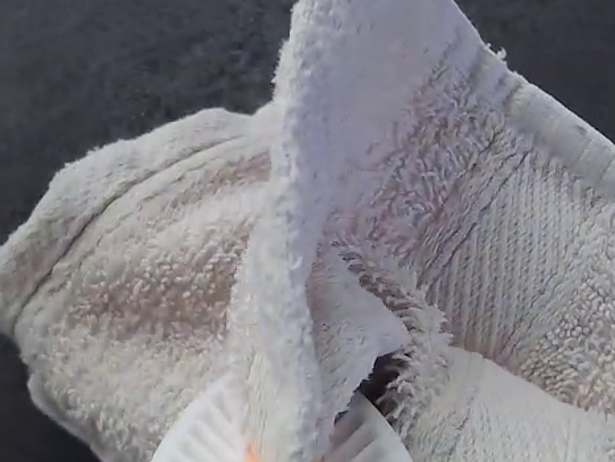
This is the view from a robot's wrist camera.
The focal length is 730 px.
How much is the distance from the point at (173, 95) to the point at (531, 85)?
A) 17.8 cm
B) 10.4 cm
B
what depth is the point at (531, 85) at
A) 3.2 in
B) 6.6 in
B
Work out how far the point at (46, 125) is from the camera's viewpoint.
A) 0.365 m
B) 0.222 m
B
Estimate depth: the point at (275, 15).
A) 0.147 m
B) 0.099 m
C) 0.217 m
C
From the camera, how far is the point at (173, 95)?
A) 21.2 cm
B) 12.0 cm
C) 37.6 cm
A
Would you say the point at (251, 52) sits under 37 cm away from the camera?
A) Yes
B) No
A
